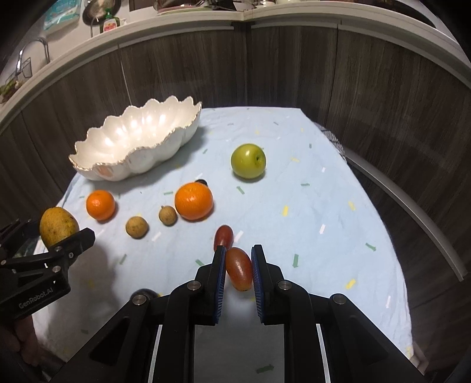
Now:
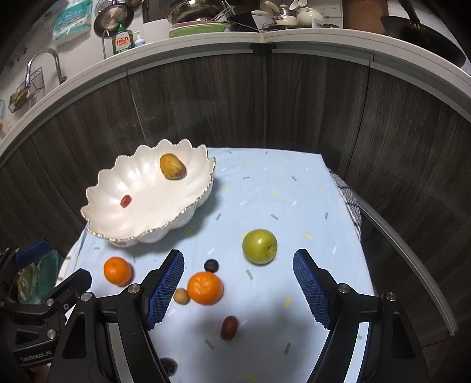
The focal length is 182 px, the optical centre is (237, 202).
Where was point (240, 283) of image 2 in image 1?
[231, 198]
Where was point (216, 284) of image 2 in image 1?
[205, 192]
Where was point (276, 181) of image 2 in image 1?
[259, 125]
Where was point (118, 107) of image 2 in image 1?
[107, 78]
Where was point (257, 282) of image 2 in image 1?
[249, 196]
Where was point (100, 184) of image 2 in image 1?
[88, 140]
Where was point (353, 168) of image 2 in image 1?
[331, 117]
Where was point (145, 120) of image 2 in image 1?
[132, 88]
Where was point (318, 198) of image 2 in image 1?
[300, 135]
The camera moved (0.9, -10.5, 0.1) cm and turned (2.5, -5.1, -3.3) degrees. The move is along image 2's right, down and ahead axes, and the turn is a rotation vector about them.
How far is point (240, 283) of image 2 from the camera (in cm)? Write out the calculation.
Match in image 1: (231, 198)
Lens distortion: too large to triangulate
Estimated depth ~ 23.0 cm
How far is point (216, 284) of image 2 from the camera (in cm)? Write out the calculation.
Match in image 1: (205, 192)
Lens distortion: too large to triangulate
Estimated depth ~ 20.5 cm
